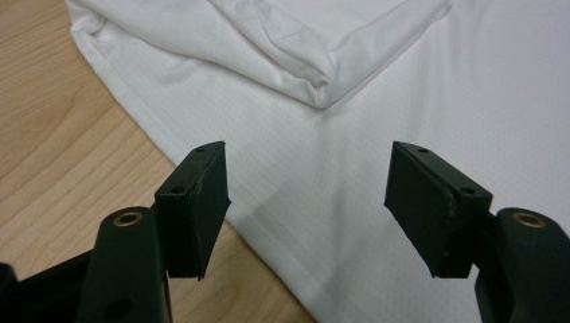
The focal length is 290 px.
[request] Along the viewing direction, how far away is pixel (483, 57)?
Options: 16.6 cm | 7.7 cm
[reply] 16.6 cm
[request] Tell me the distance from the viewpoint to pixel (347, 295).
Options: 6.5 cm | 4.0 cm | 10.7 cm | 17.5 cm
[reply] 10.7 cm
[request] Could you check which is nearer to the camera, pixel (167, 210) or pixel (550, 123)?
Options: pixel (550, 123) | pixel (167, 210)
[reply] pixel (167, 210)
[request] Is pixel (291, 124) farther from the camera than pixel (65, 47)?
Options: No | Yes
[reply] No
